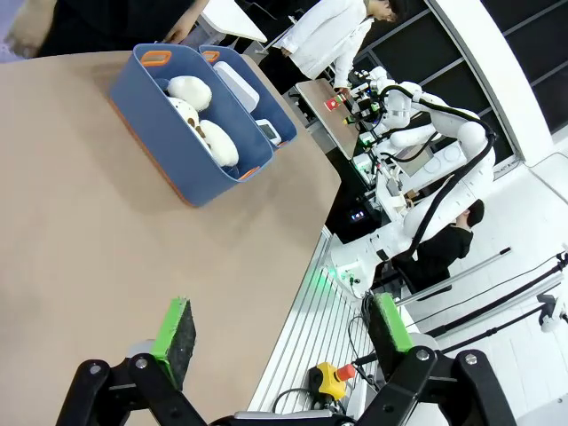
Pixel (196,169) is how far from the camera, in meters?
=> It's about 0.44m away.
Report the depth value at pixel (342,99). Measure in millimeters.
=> Around 2370mm.
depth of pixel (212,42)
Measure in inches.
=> It's 47in away.
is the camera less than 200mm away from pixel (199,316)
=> no
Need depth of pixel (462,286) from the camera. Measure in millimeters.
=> The camera is 2557mm from pixel (462,286).
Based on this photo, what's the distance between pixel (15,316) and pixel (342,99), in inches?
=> Around 98in, point to point.
